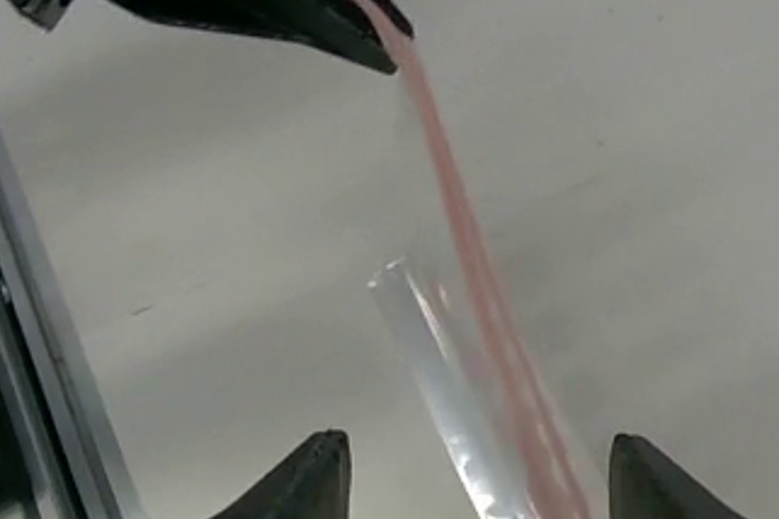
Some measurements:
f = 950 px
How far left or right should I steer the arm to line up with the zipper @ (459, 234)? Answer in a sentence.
The side-to-side move that centers the gripper on the zipper @ (459, 234) is 1.4 centimeters to the left.
